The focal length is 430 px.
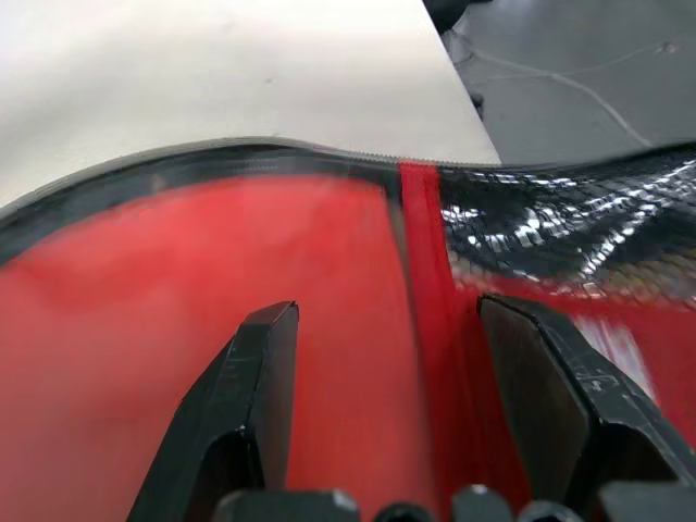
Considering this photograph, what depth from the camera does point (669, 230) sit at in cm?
11.5

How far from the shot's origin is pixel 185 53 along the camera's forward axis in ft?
0.80

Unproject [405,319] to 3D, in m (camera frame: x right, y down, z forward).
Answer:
(0.015, 0.015, 0.113)

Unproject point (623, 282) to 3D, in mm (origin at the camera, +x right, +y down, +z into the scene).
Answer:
(73, 5, 112)

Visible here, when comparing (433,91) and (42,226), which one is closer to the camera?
(42,226)

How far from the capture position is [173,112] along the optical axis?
0.683 feet

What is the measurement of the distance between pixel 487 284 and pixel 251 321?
0.06m

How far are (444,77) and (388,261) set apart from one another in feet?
0.43

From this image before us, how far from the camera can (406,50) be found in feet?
0.73

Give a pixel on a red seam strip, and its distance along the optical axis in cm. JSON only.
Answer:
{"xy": [420, 249], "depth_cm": 12.0}

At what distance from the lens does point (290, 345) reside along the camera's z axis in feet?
0.30

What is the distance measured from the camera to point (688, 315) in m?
0.10

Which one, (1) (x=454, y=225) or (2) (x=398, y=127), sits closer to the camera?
(1) (x=454, y=225)

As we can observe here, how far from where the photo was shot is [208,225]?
0.438ft

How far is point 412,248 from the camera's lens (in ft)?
0.40

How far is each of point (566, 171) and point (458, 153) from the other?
4.7 cm

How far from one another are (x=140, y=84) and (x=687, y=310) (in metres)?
0.26

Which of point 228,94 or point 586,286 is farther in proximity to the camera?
point 228,94
